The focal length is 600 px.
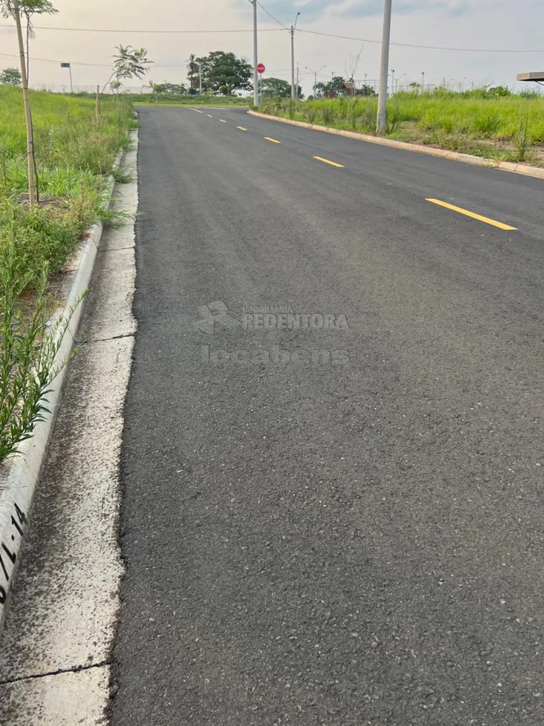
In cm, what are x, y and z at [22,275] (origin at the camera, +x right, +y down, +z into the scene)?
(-191, -67, 461)

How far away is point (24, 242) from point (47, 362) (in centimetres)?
229

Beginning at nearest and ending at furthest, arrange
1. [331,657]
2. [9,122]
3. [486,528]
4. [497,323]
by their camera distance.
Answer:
1. [331,657]
2. [486,528]
3. [497,323]
4. [9,122]

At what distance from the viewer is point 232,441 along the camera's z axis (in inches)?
119

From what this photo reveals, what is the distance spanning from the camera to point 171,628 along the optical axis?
6.77 feet

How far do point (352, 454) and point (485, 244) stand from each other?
4.17 m

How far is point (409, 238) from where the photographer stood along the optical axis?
652 centimetres

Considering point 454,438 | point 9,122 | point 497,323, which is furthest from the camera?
point 9,122

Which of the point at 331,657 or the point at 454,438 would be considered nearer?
the point at 331,657

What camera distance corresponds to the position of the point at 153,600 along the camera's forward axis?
217 centimetres

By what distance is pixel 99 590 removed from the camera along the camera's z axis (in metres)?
2.23

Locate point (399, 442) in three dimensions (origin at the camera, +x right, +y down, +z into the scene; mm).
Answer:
(625, 385, 2977)

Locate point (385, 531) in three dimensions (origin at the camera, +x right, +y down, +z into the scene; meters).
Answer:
(0.45, 0.67, 2.43)

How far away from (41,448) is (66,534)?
0.61 meters

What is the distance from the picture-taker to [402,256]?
5920 millimetres

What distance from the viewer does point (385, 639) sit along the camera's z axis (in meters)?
1.99

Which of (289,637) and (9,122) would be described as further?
(9,122)

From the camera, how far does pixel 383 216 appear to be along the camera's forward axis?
754 cm

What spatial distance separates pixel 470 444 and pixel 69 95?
5886 cm

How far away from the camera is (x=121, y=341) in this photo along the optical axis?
4.24 meters

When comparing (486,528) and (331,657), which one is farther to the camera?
(486,528)

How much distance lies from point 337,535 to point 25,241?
3.69m

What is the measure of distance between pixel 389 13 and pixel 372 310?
59.3 feet
